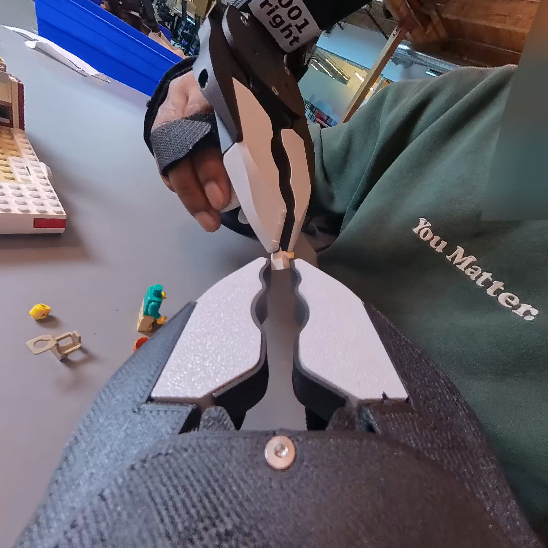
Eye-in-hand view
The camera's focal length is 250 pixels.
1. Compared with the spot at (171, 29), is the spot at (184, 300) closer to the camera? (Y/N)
Y.
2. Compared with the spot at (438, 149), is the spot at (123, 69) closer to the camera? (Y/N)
N.
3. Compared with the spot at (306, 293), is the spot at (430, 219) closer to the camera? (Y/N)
N.
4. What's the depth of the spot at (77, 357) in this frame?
13.9 centimeters.
